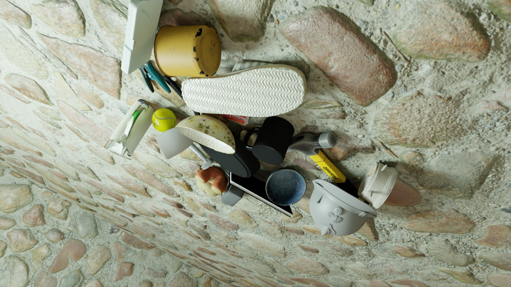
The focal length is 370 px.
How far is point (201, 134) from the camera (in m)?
0.81
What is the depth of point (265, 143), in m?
0.84
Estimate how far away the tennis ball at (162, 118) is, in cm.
100.7
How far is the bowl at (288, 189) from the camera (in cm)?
104.6
